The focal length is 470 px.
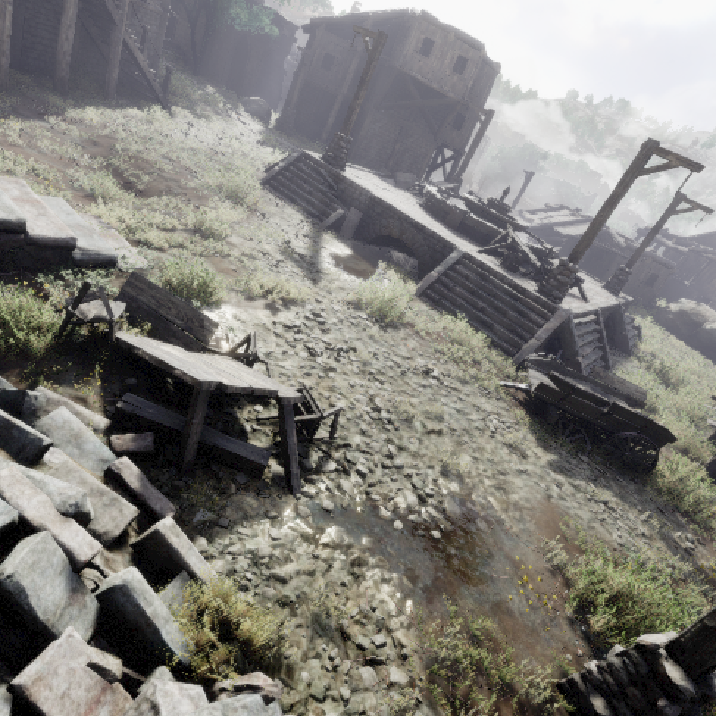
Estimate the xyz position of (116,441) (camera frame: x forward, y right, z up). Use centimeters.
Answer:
(500, -258, -89)

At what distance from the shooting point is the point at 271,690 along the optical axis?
12.0ft

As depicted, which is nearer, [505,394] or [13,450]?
[13,450]

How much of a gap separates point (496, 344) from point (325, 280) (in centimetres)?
519

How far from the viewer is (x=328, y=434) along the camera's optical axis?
22.7 feet

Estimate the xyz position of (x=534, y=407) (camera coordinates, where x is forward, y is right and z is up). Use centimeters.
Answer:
(1105, 412, -116)

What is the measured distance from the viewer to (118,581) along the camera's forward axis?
3563 mm

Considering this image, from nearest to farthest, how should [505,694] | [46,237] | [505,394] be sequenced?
[505,694] < [46,237] < [505,394]

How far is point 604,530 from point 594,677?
3.72 meters

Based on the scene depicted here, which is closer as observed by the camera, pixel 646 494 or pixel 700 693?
pixel 700 693

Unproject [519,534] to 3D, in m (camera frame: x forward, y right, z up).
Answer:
(6.96, 2.38, -2.59)

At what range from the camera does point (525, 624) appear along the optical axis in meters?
5.61

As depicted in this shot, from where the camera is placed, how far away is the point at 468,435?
28.6ft

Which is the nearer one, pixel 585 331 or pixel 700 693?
pixel 700 693

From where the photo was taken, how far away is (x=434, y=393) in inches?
376

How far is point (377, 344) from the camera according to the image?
10.3 meters

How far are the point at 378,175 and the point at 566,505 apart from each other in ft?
59.3

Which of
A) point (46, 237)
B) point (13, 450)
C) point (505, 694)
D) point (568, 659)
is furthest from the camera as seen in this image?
point (46, 237)

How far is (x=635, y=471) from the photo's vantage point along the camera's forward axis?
10.3m

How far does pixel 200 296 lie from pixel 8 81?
12.8m

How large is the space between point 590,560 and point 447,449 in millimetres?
2570

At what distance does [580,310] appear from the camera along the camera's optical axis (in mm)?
14444

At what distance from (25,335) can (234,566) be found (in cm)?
382
